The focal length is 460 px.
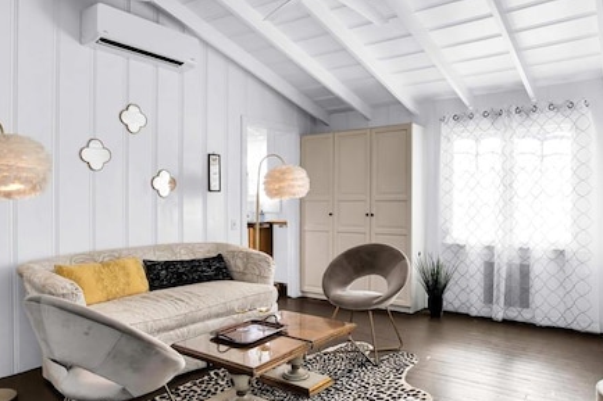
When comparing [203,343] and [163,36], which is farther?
[163,36]

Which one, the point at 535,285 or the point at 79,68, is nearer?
the point at 79,68

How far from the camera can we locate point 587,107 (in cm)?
452

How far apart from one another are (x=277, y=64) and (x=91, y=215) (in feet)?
8.58

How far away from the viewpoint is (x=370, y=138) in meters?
5.48

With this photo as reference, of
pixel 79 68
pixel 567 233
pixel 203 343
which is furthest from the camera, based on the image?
pixel 567 233

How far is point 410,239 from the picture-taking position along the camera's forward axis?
5.15 meters

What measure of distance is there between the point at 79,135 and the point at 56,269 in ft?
3.78

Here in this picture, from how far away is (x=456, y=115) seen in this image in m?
5.28

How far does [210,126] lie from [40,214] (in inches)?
75.0

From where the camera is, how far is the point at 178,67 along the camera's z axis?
444cm

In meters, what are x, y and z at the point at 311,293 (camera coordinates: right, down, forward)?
(0.14, 1.22, 5.94)

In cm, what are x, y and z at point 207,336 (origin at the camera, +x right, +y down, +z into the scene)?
(-59, 86, 286)

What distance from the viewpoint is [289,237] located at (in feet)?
19.8

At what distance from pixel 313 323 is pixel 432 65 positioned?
3.06 m

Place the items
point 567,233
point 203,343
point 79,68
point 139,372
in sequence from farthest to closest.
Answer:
point 567,233, point 79,68, point 203,343, point 139,372

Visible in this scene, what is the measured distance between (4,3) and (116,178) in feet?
4.95

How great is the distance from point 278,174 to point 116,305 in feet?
6.69

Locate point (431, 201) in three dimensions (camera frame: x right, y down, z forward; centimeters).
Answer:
(157, 2, 550)

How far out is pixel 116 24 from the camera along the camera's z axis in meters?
3.81

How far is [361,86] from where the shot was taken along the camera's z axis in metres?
5.45

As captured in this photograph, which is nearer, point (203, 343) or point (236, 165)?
point (203, 343)

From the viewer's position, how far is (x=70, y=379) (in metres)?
2.08
